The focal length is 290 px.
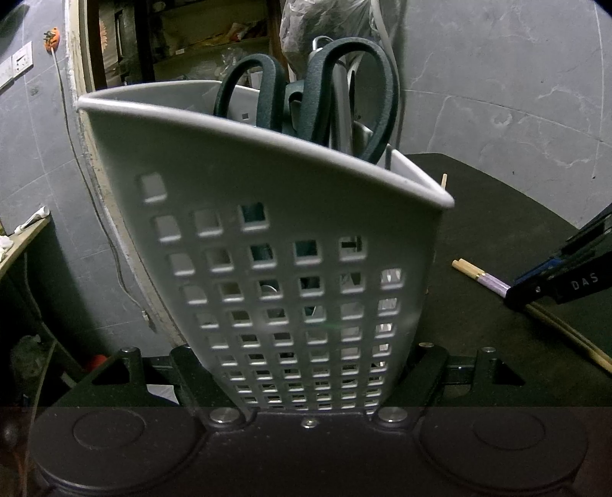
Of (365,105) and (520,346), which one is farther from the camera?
(365,105)

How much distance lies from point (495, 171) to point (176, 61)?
193.7cm

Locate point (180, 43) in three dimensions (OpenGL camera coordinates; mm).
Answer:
(-840, 1442, -1301)

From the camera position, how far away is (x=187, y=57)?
1389mm

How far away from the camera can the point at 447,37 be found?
0.402 m

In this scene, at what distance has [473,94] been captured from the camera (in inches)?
16.42

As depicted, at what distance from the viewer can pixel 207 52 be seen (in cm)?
141.2

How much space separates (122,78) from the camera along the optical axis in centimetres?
99.7

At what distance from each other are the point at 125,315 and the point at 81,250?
29.1 cm

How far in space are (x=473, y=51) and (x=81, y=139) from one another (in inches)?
37.28

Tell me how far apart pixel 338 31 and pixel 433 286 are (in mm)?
555

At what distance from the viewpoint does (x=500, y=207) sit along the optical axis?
346 millimetres

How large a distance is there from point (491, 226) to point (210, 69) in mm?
1945

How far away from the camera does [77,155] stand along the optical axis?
546 millimetres

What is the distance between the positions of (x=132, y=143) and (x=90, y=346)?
1.238 metres

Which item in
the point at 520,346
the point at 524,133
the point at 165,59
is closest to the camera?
the point at 520,346

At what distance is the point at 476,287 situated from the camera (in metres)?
0.224

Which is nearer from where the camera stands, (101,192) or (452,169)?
(452,169)

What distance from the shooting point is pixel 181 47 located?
1323 mm

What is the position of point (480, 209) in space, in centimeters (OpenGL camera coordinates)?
(24.0, 7.7, -34.4)

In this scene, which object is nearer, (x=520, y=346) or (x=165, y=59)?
(x=520, y=346)

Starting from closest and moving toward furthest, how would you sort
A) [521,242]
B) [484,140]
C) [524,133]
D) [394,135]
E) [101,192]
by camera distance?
[521,242]
[524,133]
[484,140]
[101,192]
[394,135]

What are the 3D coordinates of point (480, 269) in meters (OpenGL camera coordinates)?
(0.157, -0.005, -0.229)
